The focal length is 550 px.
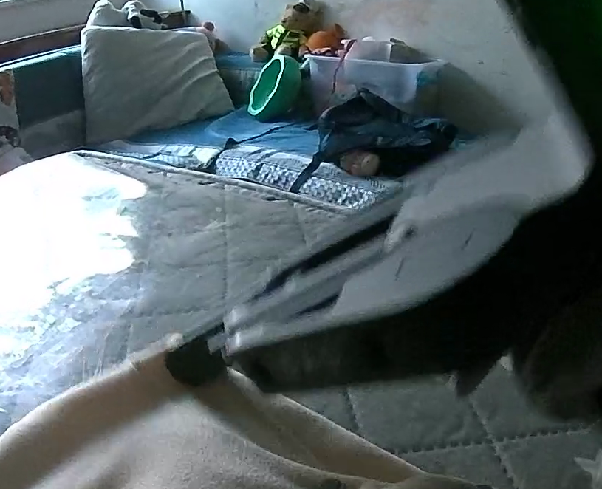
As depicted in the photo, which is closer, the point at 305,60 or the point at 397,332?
the point at 397,332

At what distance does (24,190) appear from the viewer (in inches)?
19.72

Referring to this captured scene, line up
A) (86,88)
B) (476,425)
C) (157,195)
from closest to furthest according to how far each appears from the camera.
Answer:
1. (476,425)
2. (157,195)
3. (86,88)

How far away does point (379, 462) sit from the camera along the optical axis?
0.541 ft

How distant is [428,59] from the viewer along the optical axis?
6.385 feet

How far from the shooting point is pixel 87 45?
6.319ft

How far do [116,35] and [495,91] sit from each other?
56.75 inches

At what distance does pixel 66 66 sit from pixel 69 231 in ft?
5.896

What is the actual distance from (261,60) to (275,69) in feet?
0.897

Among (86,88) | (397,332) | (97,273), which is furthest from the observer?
(86,88)

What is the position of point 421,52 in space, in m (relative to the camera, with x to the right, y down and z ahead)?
(0.415, -0.738, 1.947)

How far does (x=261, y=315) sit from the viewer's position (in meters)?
0.150

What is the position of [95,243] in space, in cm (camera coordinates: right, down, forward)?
(-14.8, -0.6, 37.6)

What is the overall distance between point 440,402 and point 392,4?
6.676ft

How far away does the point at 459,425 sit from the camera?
0.209m

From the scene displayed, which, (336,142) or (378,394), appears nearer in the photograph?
(378,394)

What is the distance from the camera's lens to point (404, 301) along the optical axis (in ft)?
0.356

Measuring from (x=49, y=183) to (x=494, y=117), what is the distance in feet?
5.549

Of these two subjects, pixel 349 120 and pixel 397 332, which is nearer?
pixel 397 332

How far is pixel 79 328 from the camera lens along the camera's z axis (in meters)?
0.280

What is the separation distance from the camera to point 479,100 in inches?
74.04

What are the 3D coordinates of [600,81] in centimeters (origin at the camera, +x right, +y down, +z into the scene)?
(5.5, -3.4, 9.2)

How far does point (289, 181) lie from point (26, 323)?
1.242 m
